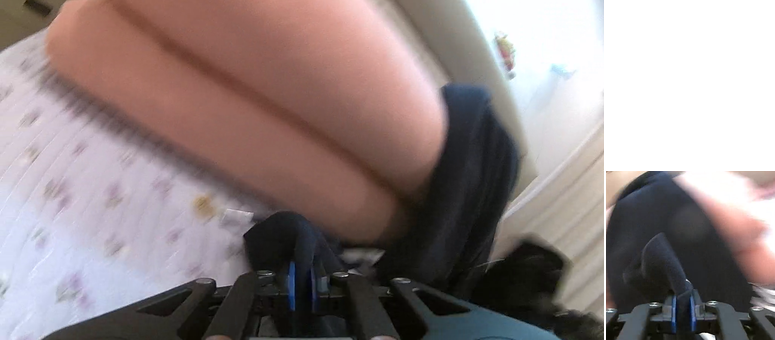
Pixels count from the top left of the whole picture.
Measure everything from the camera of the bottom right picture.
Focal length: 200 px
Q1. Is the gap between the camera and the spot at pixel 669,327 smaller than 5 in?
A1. yes

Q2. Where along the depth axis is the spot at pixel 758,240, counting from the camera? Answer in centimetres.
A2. Its depth is about 30.7 cm.

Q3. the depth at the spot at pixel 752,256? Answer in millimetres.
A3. 325 mm or so.

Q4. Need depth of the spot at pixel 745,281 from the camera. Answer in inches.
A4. Maybe 11.3 in.

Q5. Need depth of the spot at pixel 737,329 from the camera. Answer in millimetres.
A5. Maybe 73 mm.

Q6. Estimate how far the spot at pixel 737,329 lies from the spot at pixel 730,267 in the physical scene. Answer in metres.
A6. It comes to 0.215 m.

